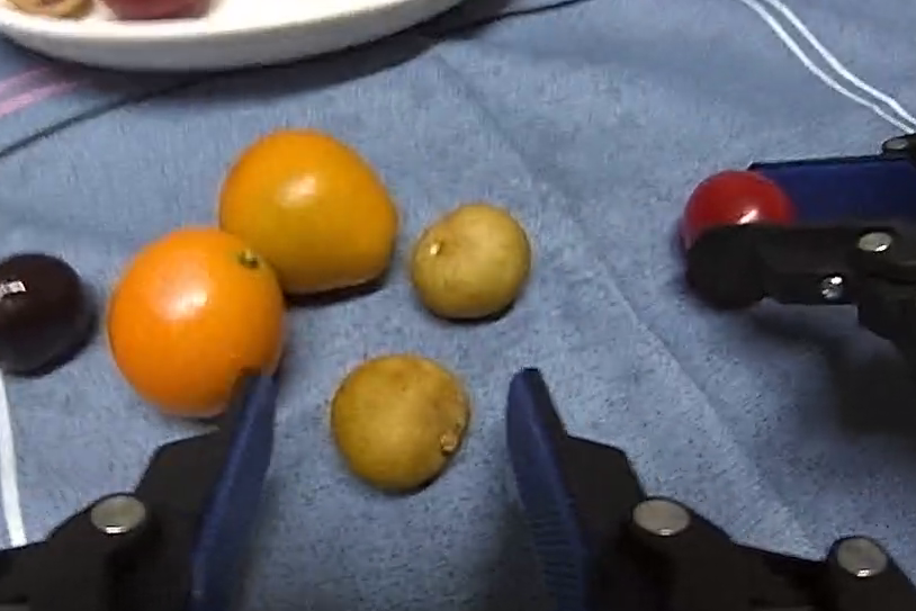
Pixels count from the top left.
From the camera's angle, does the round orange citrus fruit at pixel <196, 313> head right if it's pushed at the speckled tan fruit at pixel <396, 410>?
yes

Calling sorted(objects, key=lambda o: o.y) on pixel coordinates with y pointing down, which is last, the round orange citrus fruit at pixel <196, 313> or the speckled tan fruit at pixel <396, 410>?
the speckled tan fruit

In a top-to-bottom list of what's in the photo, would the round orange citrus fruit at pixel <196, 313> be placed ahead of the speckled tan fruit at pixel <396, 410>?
yes

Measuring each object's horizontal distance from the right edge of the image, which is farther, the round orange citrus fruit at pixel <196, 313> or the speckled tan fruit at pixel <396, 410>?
the round orange citrus fruit

